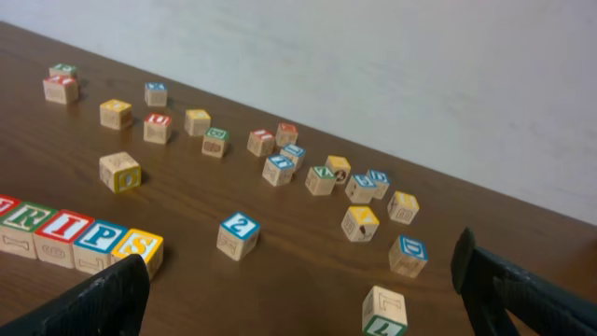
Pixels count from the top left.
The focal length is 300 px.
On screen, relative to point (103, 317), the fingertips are higher.
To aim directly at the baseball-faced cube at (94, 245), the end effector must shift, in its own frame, down.
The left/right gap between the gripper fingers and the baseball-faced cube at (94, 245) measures 158 mm left.
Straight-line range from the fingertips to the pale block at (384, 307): 202 mm.
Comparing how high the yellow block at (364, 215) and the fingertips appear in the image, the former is higher.
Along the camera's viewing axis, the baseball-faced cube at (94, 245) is 234 mm out.
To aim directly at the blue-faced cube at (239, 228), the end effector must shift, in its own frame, down.
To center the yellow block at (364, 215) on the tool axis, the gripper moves 81 mm right and 134 mm down.
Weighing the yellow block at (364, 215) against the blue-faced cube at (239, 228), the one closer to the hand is the blue-faced cube.
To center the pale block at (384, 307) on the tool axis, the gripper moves 76 mm right and 147 mm down.
